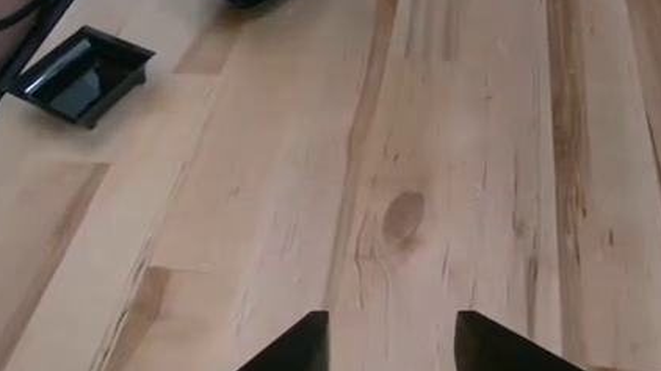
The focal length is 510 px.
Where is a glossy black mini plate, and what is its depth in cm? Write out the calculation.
Position in the image: (93, 69)
Edges: (46, 111), (126, 40)
Apparent span = √((126 − 46)² + (111 − 40)²) = 107 px
True span ≈ 6.1 cm
Distance from the camera = focal length × true span / apparent span = 510 × 6.1 / 107 = 29.1 cm
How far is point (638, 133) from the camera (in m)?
0.240
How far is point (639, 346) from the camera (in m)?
0.188
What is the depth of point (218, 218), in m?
0.239
